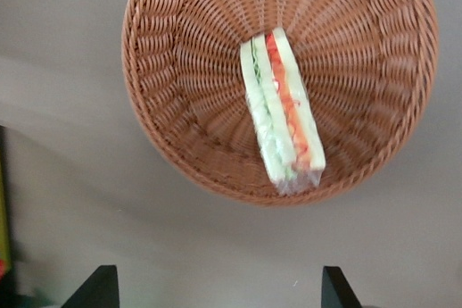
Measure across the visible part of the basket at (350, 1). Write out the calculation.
Physical size ≈ 29.2 cm
Edges: (124, 73), (433, 73)
Apparent size = 433 - 124 = 309 px
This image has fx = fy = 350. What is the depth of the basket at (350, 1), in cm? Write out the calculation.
Distance = focal length · physical size / apparent size = 350 · 29.2 / 309 = 33.1 cm
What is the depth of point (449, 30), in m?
0.332
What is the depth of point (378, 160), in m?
0.347
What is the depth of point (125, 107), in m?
0.425
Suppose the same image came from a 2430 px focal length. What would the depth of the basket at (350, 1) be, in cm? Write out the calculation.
Distance = focal length · physical size / apparent size = 2430 · 29.2 / 309 = 229.6 cm
